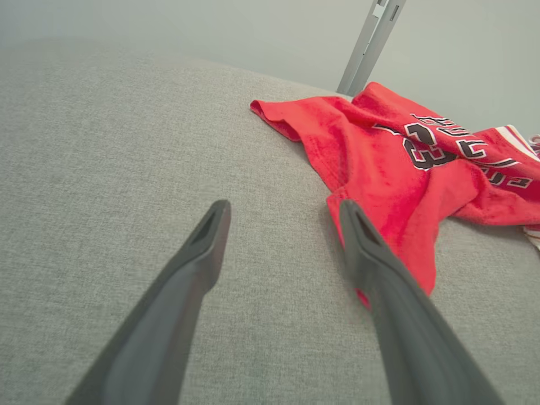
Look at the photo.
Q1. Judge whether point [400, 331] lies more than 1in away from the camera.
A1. Yep

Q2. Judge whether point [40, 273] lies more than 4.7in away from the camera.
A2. Yep

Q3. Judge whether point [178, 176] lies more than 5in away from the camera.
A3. Yep

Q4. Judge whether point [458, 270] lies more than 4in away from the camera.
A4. Yep

